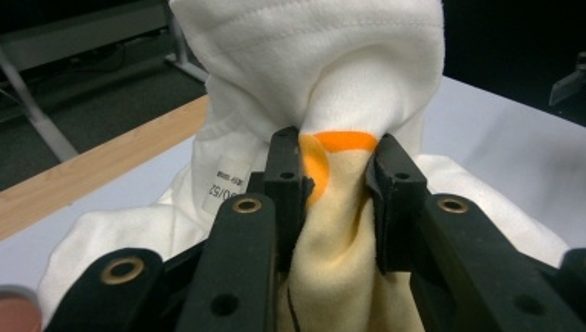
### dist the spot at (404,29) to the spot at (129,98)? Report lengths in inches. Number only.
73

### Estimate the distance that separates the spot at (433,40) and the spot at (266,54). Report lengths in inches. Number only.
2

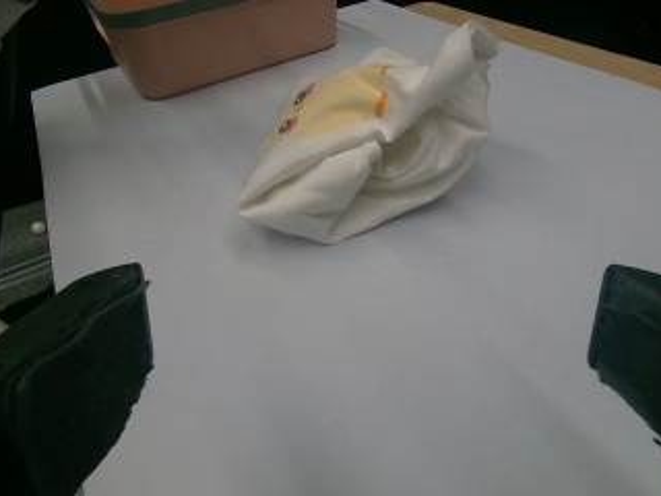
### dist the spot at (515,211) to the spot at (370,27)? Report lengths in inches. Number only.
16

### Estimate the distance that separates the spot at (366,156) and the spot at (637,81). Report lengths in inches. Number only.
14

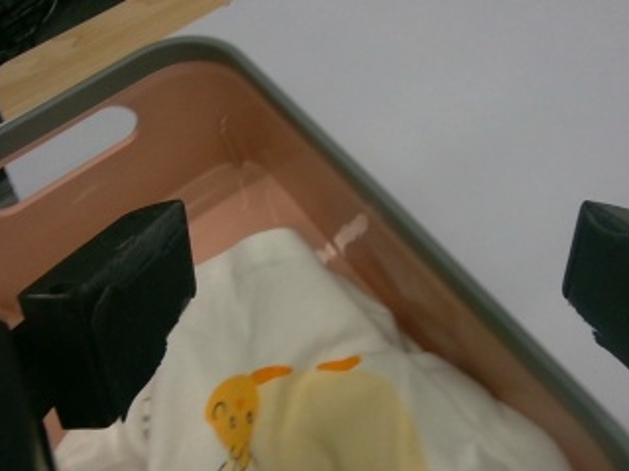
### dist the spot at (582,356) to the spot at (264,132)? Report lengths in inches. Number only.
8

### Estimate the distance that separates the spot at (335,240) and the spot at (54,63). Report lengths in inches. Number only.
12

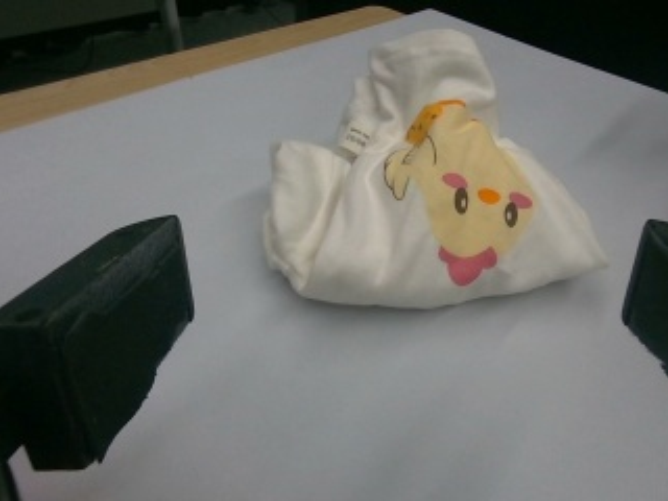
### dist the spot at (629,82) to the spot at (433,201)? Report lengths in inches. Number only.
19

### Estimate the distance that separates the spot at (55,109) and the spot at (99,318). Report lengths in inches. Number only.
17

